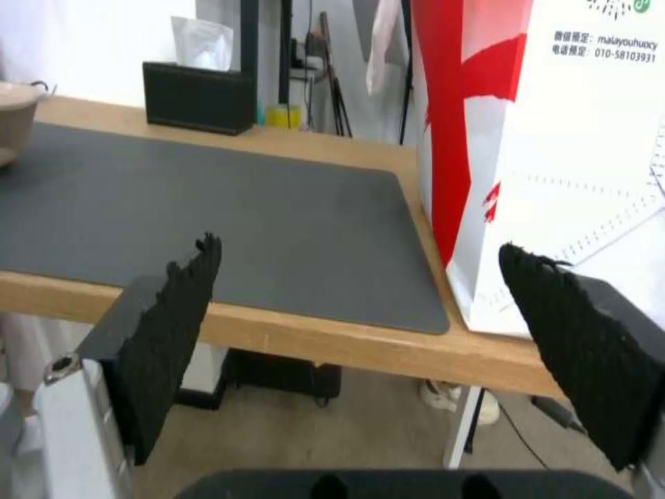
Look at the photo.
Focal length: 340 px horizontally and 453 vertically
(1) How far does pixel (162,177) lie from the point of view of this shot? Roughly is fine.
Solution: 47 cm
(2) What's the depth to pixel (327,290)? Roughly is fine.
Solution: 28 cm
(3) For this image, is the camera closer to pixel (603,398) or not, when compared with pixel (185,202)?
Solution: yes
(4) what's the real distance pixel (603,398) to pixel (185,202)
Roughly is fine.
Solution: 42 cm
(5) Depth estimate for pixel (547,184), please. Roughly is fine.
Solution: 22 cm
(6) Measure how far pixel (260,401) and pixel (162,177) are from each other. Roughly is fine.
Solution: 93 cm
(7) depth of pixel (260,401)
Roughly is fine.
Solution: 125 cm
(8) For the log: distance between pixel (214,379) and pixel (547,184)? Roughly is fine.
Solution: 119 cm
